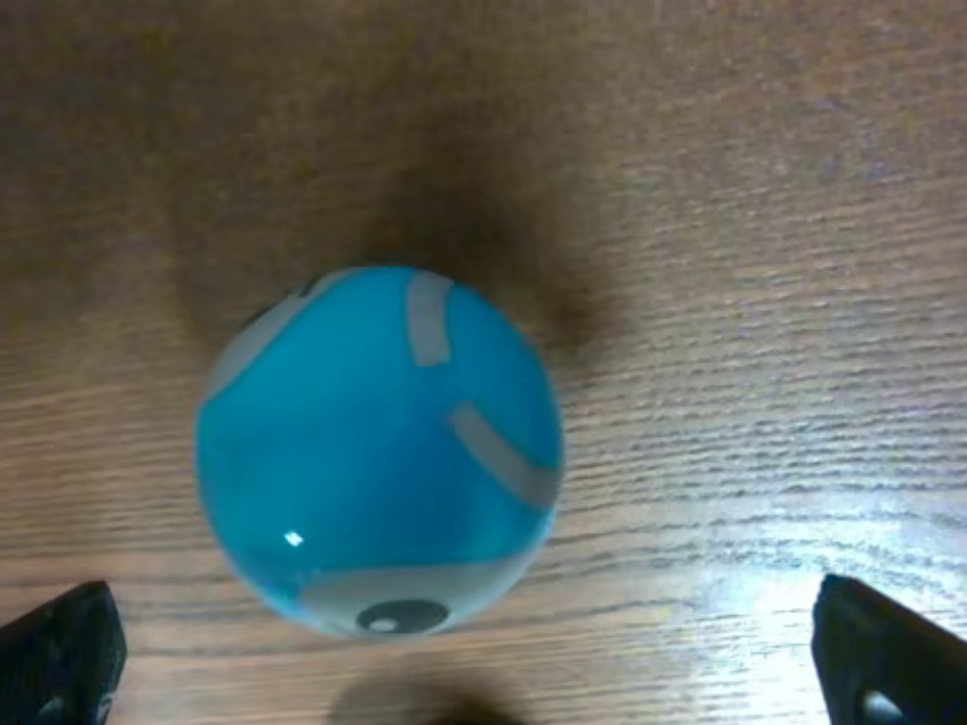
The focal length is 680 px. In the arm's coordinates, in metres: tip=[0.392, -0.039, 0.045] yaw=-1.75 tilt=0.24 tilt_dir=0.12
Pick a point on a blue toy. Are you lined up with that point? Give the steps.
Blue toy: pixel (378, 428)
Going straight down, the gripper lands at: (446, 619)
Error right in the image ~ -0.008 m
Error up in the image ~ 0.028 m
Image right, in the arm's axes = (cos(yaw), sin(yaw)) = (cos(-1.75), sin(-1.75)) = (-0.178, -0.984)
Image up, in the arm's axes = (-sin(yaw), cos(yaw)) = (0.984, -0.178)
Move = error right * image right + error up * image up = -0.008 * (-0.178, -0.984) + 0.028 * (0.984, -0.178) = (0.029, 0.003) m
Target = tip + move = (0.392, -0.039) + (0.029, 0.003) = (0.421, -0.036) m
Distance to move = sqrt(0.029**2 + 0.003**2) = 0.029 m
Lined up (within 0.02 m)? 0.029 >= 0.02, so no
